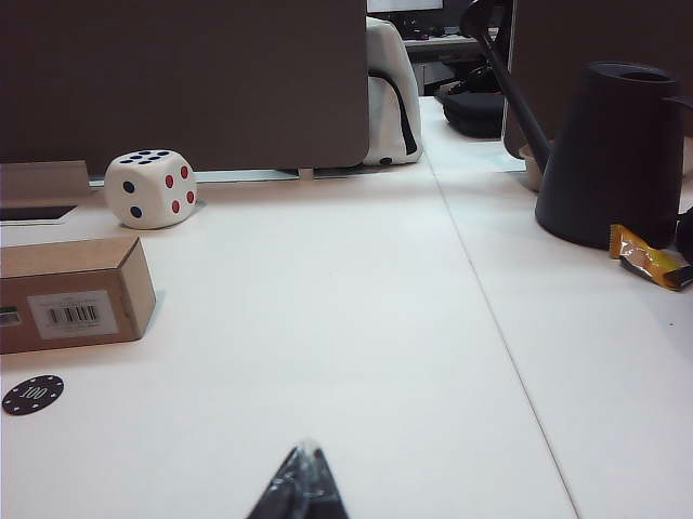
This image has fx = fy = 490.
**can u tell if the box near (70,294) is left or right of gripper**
Left

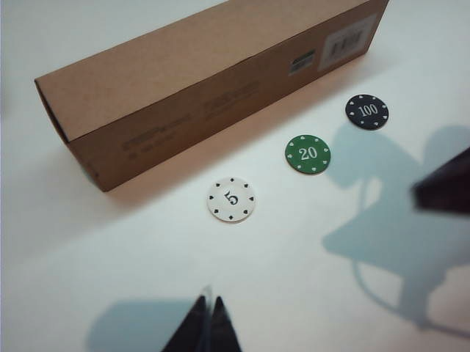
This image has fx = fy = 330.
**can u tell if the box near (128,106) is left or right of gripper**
Left

